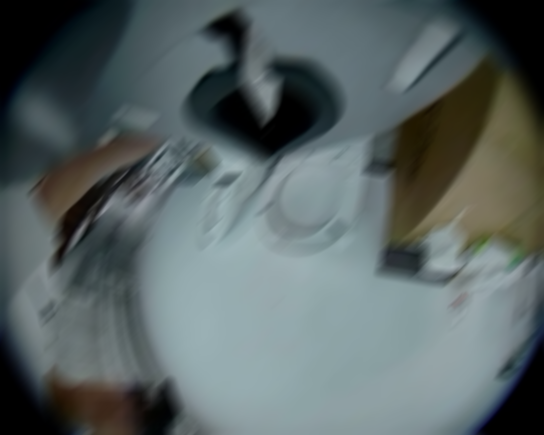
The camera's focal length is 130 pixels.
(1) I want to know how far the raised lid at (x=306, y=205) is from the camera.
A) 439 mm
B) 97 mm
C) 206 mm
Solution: A
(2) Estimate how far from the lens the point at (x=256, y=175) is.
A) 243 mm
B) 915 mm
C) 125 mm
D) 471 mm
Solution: B
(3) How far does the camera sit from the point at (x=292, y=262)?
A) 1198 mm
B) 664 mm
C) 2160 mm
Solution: B
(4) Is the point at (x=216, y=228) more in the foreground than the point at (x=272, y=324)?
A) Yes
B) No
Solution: B
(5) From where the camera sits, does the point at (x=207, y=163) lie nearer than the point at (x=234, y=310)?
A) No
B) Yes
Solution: A
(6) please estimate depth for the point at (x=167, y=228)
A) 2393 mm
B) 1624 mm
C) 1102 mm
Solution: B
